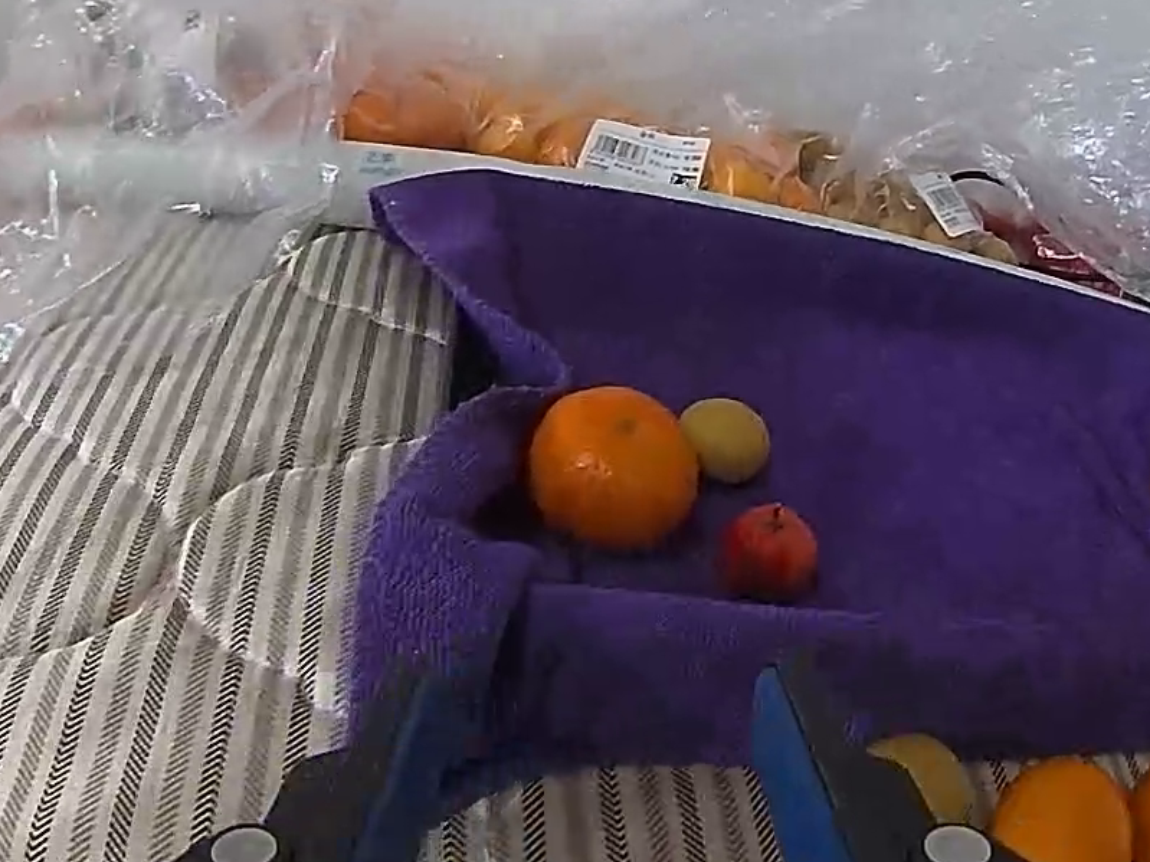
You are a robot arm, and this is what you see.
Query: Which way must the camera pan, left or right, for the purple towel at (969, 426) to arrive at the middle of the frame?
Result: Right
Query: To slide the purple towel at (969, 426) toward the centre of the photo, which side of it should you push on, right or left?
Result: Right
